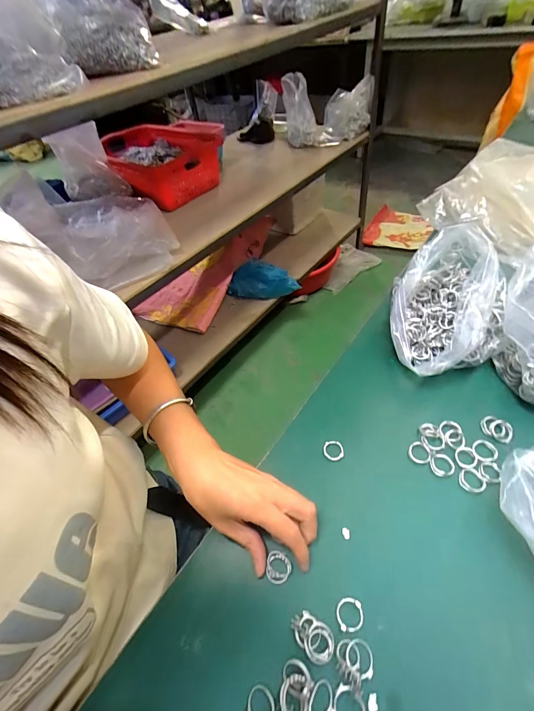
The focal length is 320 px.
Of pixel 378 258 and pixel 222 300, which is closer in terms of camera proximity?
pixel 222 300

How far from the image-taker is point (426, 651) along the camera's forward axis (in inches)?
9.48

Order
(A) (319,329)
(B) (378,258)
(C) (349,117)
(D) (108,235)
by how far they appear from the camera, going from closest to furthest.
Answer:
(D) (108,235) < (A) (319,329) < (B) (378,258) < (C) (349,117)

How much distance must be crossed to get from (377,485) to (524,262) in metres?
0.266

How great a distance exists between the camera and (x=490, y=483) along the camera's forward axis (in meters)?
0.304

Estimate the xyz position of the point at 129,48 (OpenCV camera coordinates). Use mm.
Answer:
(-269, -600, 624)

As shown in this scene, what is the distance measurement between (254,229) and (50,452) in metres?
1.457

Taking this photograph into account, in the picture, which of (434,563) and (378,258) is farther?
(378,258)

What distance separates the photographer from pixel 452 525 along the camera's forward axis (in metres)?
0.289

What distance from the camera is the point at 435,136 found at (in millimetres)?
2056

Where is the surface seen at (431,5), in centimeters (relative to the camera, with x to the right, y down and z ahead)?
(80.0, -169.9, 154.7)

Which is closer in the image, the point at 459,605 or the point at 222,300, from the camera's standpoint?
the point at 459,605

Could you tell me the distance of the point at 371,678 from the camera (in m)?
0.230

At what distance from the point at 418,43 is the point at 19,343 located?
5.884ft

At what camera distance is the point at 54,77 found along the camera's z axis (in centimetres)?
56.2

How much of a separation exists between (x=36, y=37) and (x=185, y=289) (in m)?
0.815

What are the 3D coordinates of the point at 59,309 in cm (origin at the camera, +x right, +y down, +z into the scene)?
(-13.2, -3.0, 20.4)

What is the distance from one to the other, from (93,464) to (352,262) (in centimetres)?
161.8

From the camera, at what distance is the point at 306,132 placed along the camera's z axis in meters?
1.223

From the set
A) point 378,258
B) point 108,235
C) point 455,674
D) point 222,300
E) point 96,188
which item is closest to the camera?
point 455,674

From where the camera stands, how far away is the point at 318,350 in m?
1.345

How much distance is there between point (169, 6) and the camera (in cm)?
90.7

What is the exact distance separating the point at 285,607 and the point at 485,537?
184 millimetres
